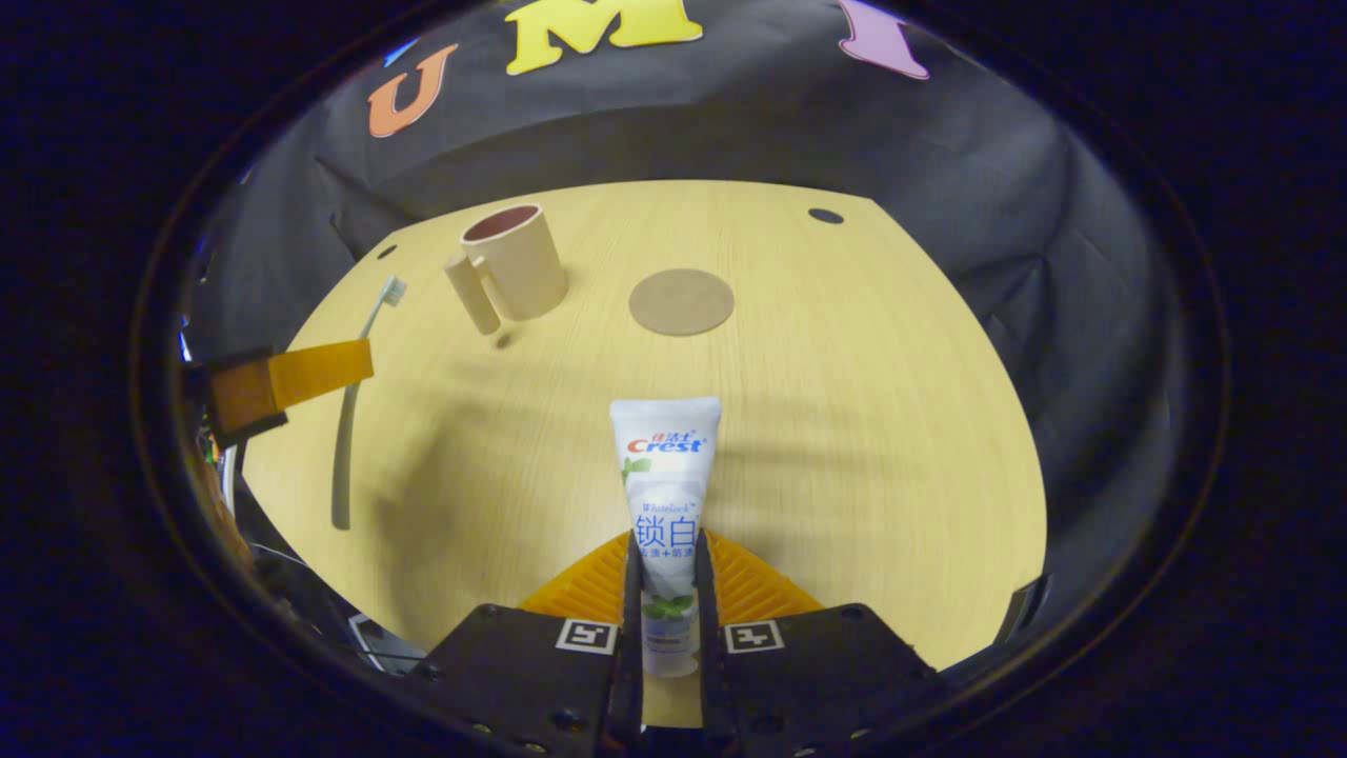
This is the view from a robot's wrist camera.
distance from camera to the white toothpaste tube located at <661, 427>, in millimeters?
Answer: 143 millimeters
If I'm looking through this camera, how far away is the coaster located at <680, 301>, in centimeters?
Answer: 27.7 centimeters
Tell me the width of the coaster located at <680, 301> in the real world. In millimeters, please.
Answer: 87 millimeters
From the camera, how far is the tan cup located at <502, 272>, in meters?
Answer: 0.228 meters
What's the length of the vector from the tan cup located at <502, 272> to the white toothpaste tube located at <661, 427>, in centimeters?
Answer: 19.8 centimeters
